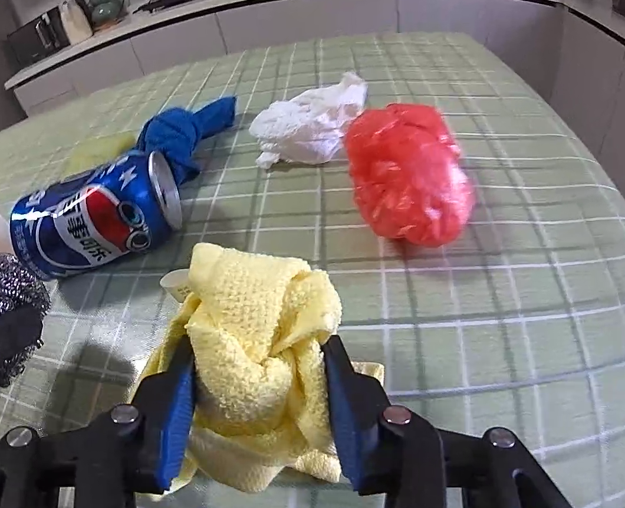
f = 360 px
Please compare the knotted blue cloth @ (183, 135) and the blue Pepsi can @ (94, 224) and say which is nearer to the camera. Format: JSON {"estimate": "blue Pepsi can"}
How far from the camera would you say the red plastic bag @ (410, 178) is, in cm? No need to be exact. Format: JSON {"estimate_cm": 16}
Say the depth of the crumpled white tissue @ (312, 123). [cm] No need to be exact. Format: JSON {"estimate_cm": 23}
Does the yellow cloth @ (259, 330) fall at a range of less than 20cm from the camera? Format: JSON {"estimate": true}
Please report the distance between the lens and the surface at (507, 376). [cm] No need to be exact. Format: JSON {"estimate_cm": 14}
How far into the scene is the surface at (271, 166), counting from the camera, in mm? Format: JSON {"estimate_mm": 255}
